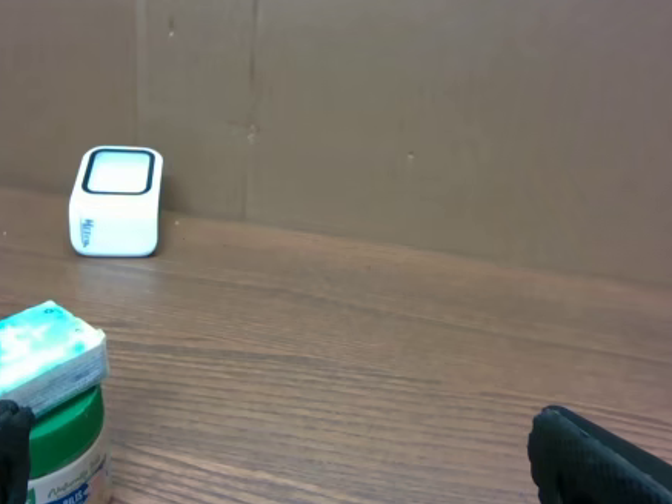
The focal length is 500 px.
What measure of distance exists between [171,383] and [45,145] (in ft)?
1.488

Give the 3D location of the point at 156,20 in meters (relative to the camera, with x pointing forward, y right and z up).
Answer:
(0.556, -0.209, 0.268)

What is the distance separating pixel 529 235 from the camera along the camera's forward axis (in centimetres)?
61.5

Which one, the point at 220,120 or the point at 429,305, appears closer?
the point at 429,305

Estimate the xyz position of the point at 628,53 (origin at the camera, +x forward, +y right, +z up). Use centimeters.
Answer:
(52.9, 29.6, 20.3)

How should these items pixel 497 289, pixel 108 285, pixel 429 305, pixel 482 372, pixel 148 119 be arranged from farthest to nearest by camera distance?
pixel 148 119
pixel 497 289
pixel 429 305
pixel 108 285
pixel 482 372

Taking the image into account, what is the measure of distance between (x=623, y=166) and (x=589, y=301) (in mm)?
154

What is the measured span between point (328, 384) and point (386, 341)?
8.3 cm

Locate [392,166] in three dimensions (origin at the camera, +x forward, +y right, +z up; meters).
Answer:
(0.598, 0.066, 0.101)

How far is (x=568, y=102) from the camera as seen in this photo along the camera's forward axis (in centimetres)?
55.2

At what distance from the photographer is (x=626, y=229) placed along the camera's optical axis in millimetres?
603

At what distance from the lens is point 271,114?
586 mm

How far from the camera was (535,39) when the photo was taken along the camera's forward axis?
531 millimetres

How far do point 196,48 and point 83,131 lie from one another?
192 millimetres

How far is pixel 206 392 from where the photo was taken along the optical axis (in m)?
0.358

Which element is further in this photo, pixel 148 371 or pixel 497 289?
pixel 497 289

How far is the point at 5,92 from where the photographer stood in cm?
61.3

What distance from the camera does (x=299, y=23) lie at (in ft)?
1.785

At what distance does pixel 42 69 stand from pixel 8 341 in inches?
20.44

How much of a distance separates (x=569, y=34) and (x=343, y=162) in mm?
267

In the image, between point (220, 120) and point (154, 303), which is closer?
point (154, 303)

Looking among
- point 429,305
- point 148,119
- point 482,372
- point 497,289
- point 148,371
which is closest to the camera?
point 148,371

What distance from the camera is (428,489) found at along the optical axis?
31.2 centimetres
